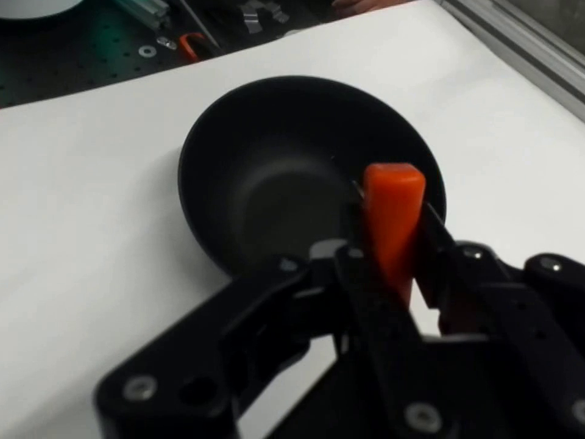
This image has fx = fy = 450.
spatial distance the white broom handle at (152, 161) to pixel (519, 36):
white broom handle not visible
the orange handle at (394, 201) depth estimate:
0.14 metres
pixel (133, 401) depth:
0.08 metres
